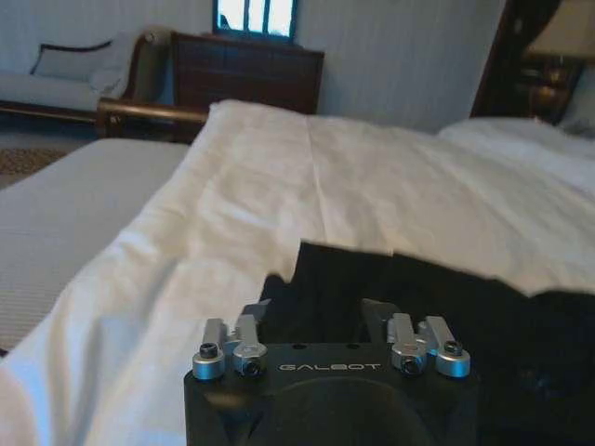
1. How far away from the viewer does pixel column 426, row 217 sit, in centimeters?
Roughly 66.7 cm.
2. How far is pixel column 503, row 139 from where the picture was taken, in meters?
Roughly 1.347 m.
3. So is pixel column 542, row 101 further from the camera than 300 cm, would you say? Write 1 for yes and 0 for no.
0
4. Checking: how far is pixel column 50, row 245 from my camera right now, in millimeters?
Roughly 733 mm.
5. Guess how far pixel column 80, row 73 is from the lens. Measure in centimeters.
Roughly 302.0 cm.
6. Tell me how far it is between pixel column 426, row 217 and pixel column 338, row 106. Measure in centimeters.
Roughly 299.2 cm.
